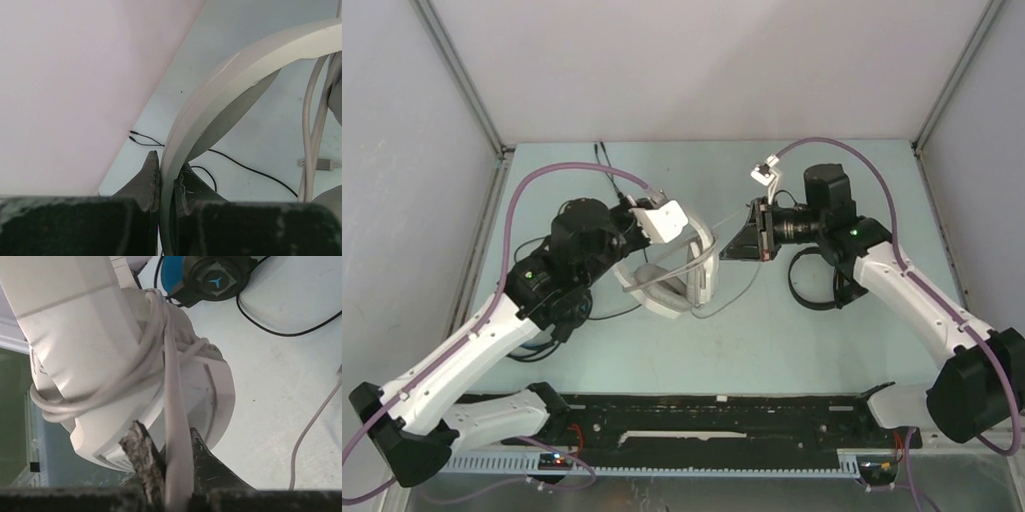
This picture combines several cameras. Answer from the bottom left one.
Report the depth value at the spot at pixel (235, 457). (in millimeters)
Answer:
419 millimeters from the camera.
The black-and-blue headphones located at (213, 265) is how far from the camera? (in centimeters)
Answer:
42.0 centimeters or so.
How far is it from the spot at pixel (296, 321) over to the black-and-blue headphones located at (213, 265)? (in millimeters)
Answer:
~133 millimeters
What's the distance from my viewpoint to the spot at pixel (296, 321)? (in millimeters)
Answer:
398 millimeters from the camera.
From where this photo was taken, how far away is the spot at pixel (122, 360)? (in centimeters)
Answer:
Approximately 12.0 centimeters.
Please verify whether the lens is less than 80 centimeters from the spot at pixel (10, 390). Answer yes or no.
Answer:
No.
